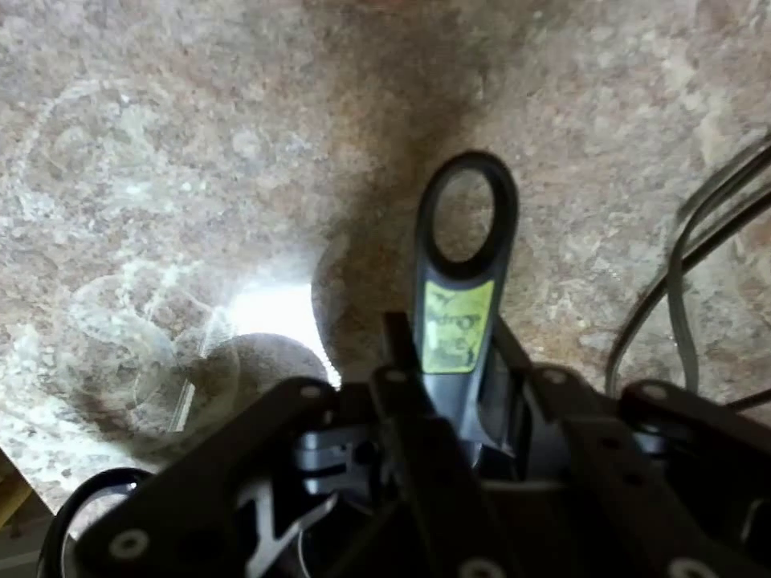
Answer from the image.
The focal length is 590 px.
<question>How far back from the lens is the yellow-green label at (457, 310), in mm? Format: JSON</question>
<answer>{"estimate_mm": 145}</answer>
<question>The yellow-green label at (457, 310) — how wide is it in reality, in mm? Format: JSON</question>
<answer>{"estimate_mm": 15}</answer>
